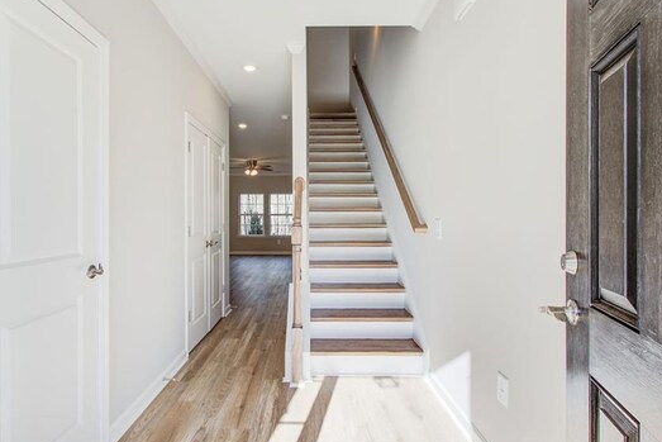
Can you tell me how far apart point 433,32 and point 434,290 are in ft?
5.43

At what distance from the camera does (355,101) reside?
6.48m

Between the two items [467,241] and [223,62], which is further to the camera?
[223,62]

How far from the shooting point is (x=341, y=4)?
8.13ft

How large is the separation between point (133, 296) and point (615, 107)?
7.29ft

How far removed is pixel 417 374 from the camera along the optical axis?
2758 millimetres

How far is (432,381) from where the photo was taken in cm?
259

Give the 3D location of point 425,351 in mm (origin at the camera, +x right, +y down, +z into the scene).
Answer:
(645, 896, 2727)

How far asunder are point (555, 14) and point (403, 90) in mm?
2083

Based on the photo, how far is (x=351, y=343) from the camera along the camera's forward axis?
2.90 meters

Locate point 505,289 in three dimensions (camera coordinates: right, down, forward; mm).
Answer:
(709, 278, 1638)

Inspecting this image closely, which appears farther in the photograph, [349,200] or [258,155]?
[258,155]

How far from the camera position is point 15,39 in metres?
1.24

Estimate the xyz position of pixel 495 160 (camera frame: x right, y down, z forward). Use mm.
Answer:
(703, -263, 1710)

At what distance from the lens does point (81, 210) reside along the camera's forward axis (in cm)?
161

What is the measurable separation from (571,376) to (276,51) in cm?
306

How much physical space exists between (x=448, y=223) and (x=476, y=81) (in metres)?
0.79

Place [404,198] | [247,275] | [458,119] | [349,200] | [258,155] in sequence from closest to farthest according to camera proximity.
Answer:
[458,119] → [404,198] → [349,200] → [247,275] → [258,155]

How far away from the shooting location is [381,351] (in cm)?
278

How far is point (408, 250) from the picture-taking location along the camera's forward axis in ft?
10.6

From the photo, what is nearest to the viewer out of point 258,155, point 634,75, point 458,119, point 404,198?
point 634,75

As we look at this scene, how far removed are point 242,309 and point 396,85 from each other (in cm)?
311

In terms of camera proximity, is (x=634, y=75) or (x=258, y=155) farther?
(x=258, y=155)
